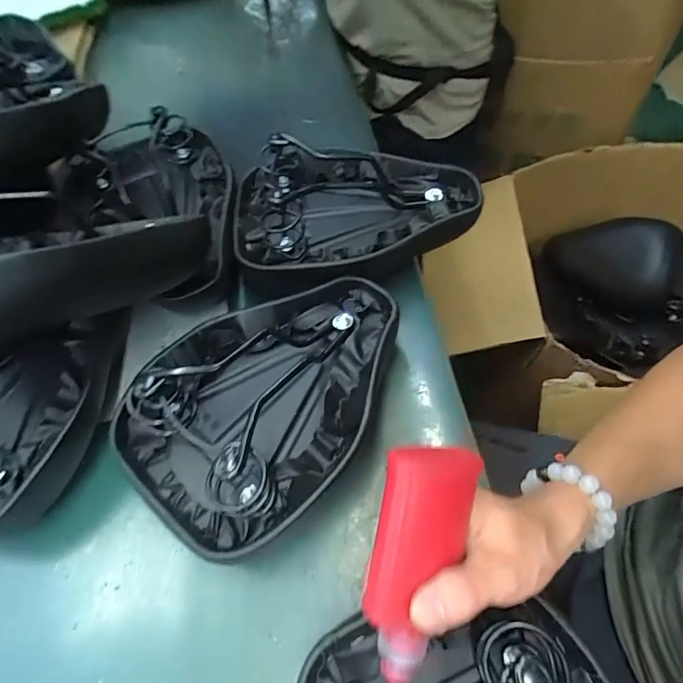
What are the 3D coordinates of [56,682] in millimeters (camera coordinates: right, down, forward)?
(-223, 266, 362)

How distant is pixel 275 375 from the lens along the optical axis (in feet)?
1.37

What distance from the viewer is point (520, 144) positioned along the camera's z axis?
1297mm

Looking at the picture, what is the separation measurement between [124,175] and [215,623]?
20.67 inches

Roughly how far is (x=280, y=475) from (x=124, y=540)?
154 mm

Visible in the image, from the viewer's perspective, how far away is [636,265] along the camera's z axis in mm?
948

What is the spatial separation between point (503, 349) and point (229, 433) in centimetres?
49.2

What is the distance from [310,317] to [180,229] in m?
0.14

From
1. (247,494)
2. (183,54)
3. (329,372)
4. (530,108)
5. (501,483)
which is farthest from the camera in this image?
(530,108)

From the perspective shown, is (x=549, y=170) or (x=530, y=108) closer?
(x=549, y=170)

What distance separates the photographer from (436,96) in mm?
780

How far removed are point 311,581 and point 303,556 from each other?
0.02 m

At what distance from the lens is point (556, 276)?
1.02m

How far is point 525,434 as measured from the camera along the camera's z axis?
65.7 centimetres

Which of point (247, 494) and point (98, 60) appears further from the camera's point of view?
point (98, 60)

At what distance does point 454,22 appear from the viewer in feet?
2.54

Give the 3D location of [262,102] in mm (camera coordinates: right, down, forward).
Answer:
(-168, -505, 979)

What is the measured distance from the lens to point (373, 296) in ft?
1.47

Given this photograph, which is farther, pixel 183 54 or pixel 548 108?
pixel 548 108

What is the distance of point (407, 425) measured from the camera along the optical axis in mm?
427

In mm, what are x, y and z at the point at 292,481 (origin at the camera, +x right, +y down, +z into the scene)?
(-38, 109, 361)

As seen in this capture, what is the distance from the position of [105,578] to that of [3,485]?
4.42 inches

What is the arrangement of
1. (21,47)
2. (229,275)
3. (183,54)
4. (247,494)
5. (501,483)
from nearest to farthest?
(247,494) → (229,275) → (501,483) → (21,47) → (183,54)
